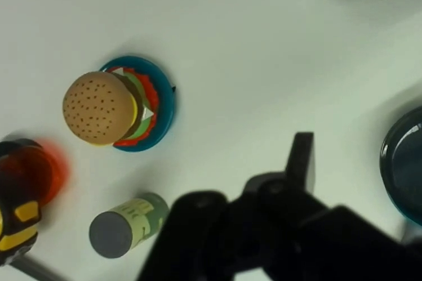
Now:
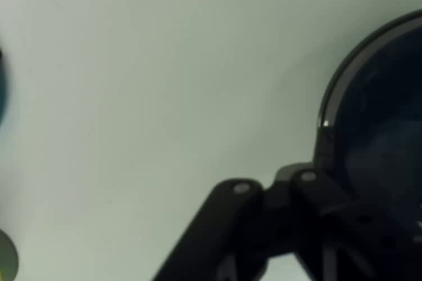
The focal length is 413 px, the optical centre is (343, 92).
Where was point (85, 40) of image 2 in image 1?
[235, 84]
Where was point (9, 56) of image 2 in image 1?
[179, 90]
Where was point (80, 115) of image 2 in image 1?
[225, 127]
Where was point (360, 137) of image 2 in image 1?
[396, 153]
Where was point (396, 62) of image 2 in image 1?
[418, 117]
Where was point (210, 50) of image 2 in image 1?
[311, 98]
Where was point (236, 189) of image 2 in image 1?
on the gripper
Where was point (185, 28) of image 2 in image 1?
[298, 84]
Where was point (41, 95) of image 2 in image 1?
[200, 113]
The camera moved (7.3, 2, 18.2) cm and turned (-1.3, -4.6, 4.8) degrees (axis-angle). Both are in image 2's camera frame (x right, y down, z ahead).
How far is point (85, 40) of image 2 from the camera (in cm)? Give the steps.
Match in image 1: (235, 84)
Lens distortion: small
With the camera's turn undone = (235, 84) rotated by (1.3, 4.6, -4.8) degrees = (269, 82)
Disparity in x = 269 - 85 = 184 px
Pixels from centre = 269 - 343 = -74 px
Depth = (focal length * move right - pixels from centre * move ahead) / disparity = (413 * 7.3 - (-74) * 18.2) / 184 = (3014.9 - (-1346.8)) / 184 = 4361.7 / 184 = 23.7 cm
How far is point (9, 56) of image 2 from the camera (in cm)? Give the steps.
Match in image 1: (179, 90)
Lens distortion: small
With the camera's turn undone = (179, 90) rotated by (1.3, 4.6, -4.8) degrees = (216, 93)
Disparity in x = 216 - 9 = 207 px
Pixels from centre = 216 - 343 = -127 px
Depth = (focal length * move right - pixels from centre * move ahead) / disparity = (413 * 7.3 - (-127) * 18.2) / 207 = (3014.9 - (-2311.4)) / 207 = 5326.3 / 207 = 25.7 cm
